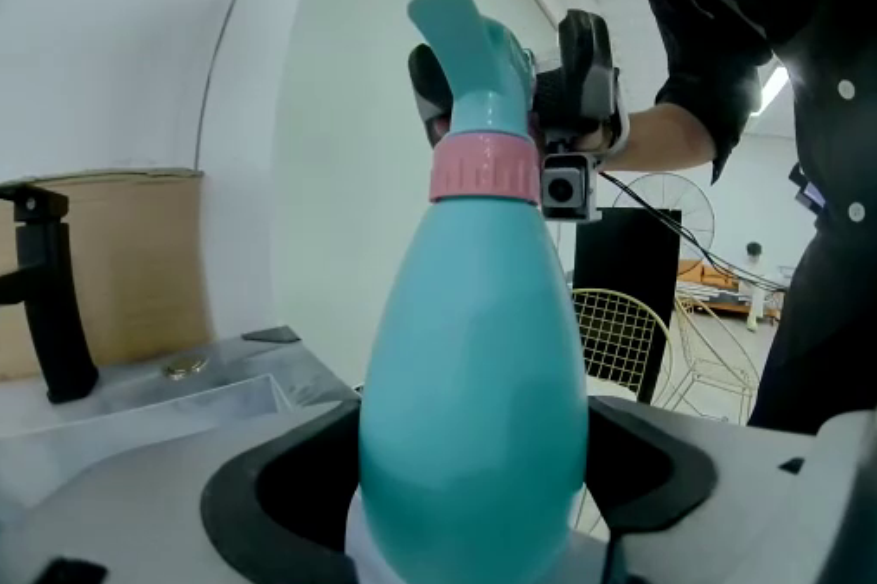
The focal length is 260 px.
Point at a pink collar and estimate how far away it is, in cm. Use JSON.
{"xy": [486, 166], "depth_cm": 7.5}
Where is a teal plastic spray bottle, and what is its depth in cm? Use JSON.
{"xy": [480, 401], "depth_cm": 6.2}
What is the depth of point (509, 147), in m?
0.08
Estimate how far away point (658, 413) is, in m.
0.07
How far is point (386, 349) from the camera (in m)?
0.07
